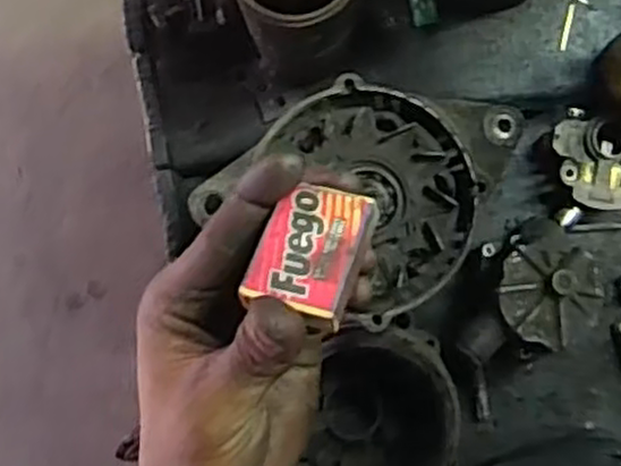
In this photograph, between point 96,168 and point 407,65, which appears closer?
point 407,65

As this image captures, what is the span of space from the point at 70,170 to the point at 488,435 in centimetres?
116.5

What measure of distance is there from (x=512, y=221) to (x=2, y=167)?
1.186 m

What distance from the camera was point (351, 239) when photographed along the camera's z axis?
1.006ft

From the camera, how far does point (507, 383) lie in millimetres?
648

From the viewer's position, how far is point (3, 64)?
5.274 feet

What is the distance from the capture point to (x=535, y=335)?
1.949ft

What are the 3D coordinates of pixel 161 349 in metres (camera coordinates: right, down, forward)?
(-0.059, 0.046, 0.339)

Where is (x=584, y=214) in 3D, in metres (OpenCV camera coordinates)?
(0.217, -0.015, 0.635)

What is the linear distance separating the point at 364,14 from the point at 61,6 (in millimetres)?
1137

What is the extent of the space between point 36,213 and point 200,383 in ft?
4.454

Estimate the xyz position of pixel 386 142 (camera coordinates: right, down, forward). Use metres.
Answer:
(0.042, -0.050, 0.443)

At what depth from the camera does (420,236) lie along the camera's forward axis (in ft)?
1.461

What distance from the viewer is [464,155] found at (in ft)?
1.584

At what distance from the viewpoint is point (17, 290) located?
157.2 centimetres

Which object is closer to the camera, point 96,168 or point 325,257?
point 325,257

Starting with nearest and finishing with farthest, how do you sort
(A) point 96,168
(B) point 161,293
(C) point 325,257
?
(C) point 325,257
(B) point 161,293
(A) point 96,168

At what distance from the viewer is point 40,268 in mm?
1592

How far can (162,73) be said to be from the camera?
0.662 metres

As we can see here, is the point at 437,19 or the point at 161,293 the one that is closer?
the point at 161,293

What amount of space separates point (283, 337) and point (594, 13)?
0.479m

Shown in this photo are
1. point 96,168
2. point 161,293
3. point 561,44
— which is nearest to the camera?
point 161,293

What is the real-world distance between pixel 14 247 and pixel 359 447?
3.651ft
